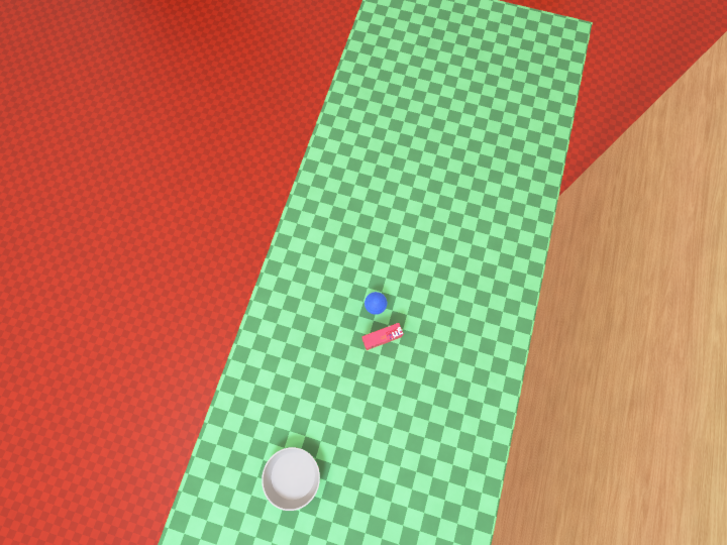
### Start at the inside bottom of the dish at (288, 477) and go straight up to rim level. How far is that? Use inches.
0.9 inches

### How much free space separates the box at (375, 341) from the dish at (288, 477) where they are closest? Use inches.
7.4 inches

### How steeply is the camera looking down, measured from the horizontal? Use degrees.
75°

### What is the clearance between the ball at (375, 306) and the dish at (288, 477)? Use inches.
9.7 inches

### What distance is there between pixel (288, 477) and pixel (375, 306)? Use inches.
12.2 inches

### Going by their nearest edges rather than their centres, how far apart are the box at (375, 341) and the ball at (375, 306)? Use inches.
1.1 inches

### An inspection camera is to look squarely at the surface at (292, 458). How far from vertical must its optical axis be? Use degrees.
1°

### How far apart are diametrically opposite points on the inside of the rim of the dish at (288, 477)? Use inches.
3.4 inches

